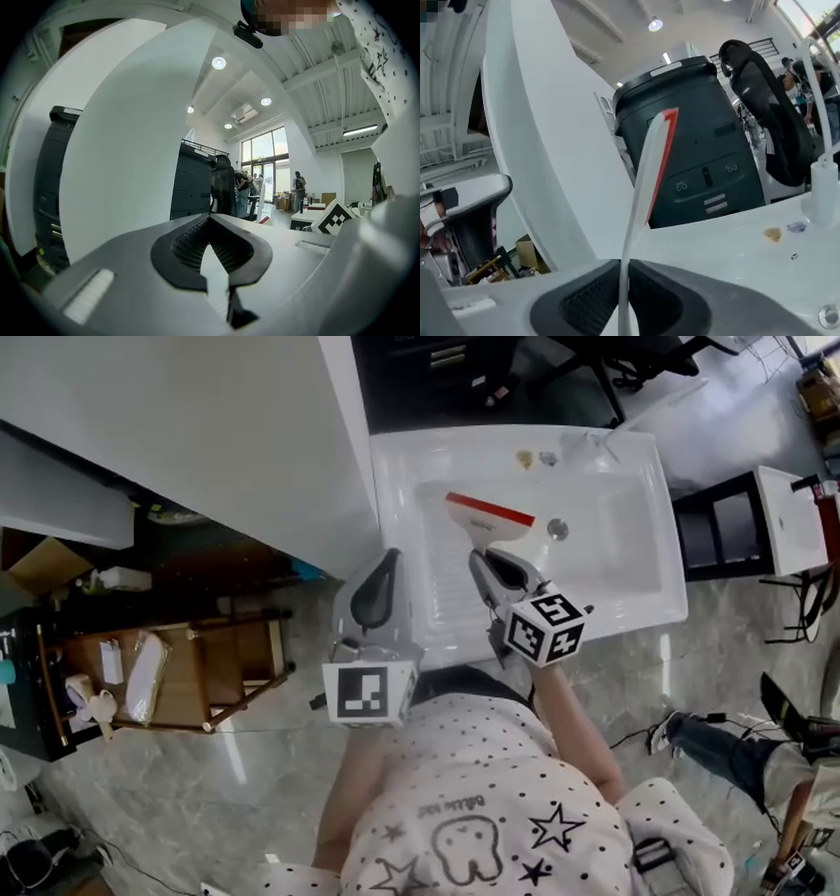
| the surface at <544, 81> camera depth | 265 mm |
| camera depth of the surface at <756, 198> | 524 mm |
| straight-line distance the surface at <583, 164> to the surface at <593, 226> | 127 mm |
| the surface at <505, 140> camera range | 288 mm |
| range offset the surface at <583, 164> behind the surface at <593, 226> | 38 mm |
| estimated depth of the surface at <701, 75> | 527 mm |
